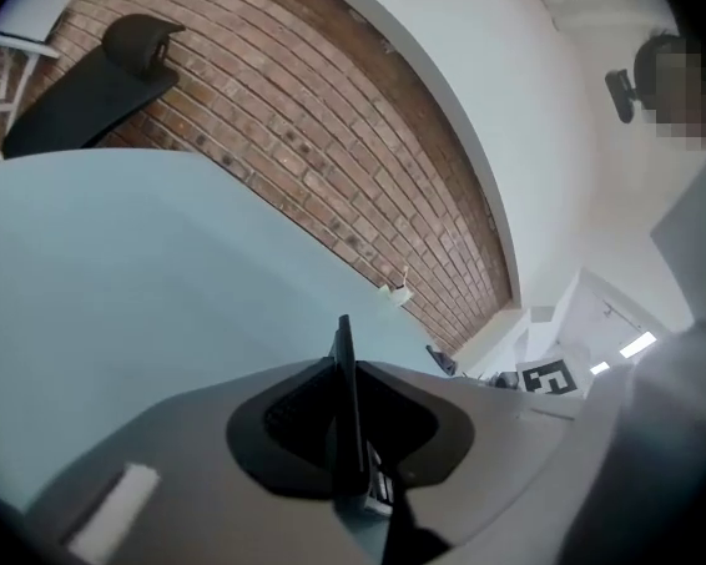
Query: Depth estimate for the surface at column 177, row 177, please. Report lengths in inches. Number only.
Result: 9.1
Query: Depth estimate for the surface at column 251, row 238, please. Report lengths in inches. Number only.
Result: 12.2
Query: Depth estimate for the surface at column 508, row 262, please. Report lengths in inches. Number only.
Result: 39.8
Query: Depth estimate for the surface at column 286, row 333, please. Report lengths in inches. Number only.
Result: 8.5
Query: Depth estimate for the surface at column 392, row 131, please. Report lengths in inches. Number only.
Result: 21.0
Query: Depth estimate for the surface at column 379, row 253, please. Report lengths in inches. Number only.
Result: 30.8
